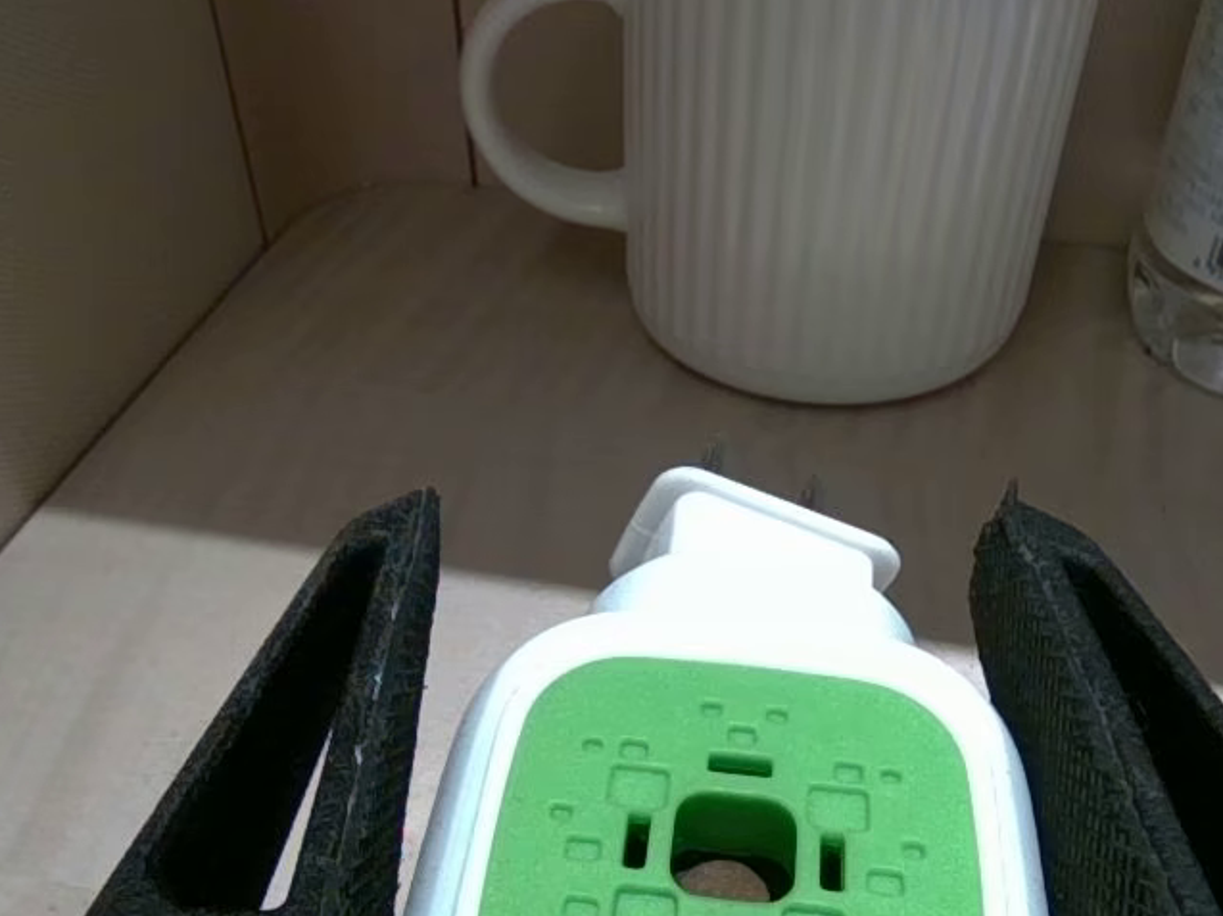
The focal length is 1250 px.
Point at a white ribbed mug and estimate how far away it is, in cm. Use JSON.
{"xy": [826, 127], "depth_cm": 21.8}
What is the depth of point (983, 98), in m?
0.217
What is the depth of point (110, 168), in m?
0.250
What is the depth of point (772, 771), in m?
0.090
